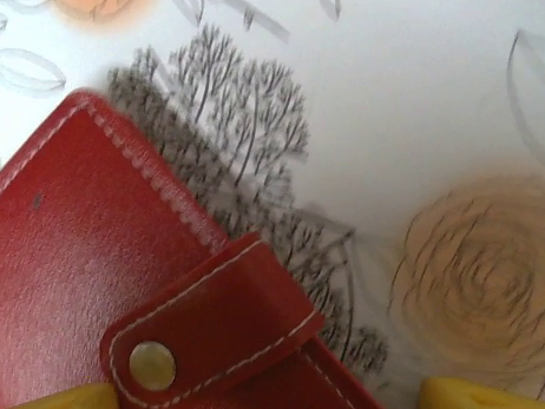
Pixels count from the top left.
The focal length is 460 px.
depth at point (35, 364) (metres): 0.095
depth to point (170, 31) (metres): 0.097
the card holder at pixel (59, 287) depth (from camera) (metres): 0.093
